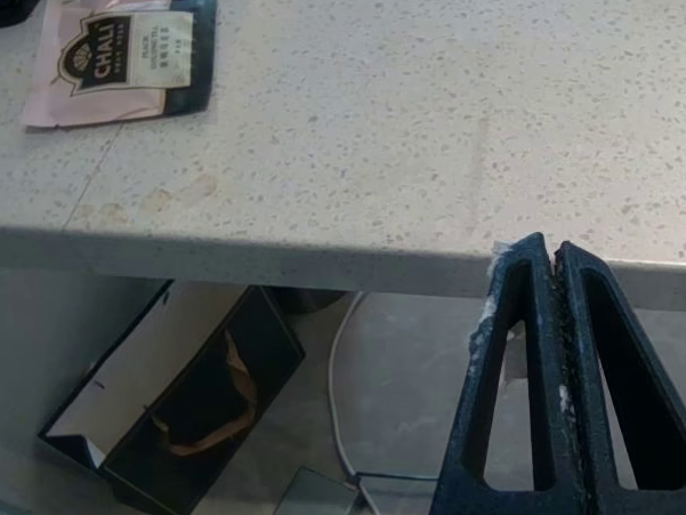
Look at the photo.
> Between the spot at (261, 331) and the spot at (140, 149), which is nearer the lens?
the spot at (140, 149)
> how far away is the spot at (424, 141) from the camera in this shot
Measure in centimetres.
about 37.4 centimeters
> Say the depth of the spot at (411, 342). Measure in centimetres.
about 131.9 centimeters
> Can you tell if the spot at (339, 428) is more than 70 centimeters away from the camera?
yes
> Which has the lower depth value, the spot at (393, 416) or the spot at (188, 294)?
the spot at (188, 294)
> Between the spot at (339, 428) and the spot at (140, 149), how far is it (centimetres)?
about 92.0 centimeters
